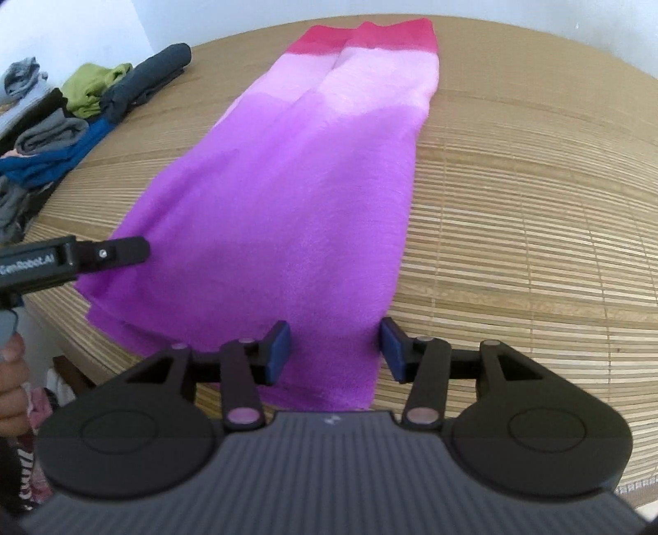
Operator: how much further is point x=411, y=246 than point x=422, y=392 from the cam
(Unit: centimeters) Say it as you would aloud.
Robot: twelve centimetres
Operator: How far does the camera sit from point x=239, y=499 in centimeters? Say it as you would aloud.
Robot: four centimetres
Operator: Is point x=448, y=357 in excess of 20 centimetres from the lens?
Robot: no
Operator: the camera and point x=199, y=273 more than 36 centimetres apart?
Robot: no
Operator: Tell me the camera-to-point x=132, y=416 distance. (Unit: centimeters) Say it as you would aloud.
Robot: five centimetres
